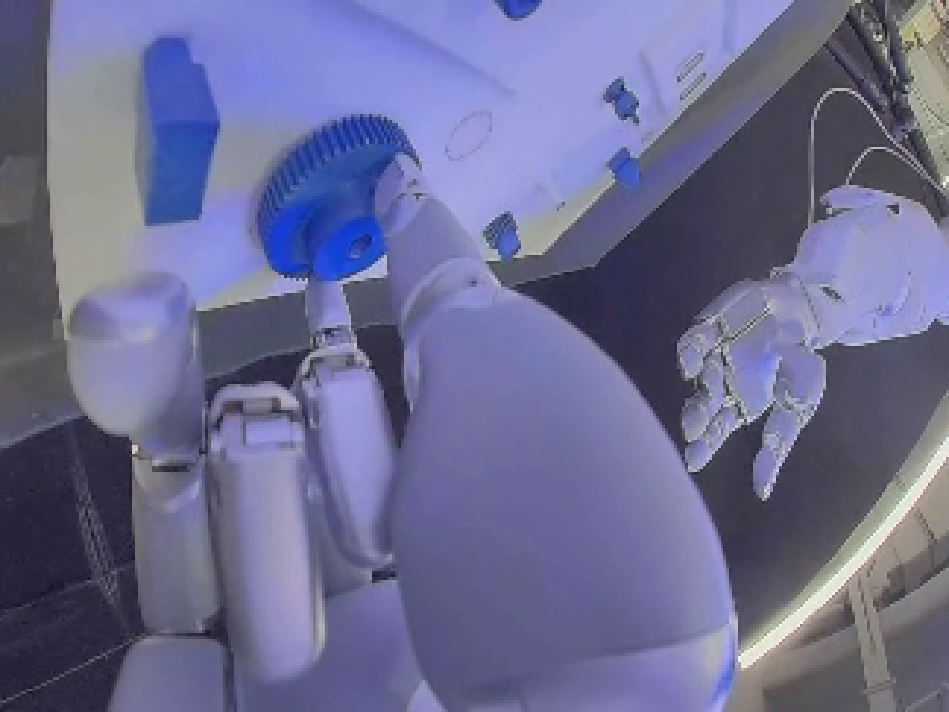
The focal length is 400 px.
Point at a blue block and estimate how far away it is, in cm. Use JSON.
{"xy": [180, 121], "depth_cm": 5.4}
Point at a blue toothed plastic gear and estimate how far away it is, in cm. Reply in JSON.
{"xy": [317, 218], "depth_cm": 11.7}
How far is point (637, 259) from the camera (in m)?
0.741
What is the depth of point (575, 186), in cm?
29.3
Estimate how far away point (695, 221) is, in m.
0.646
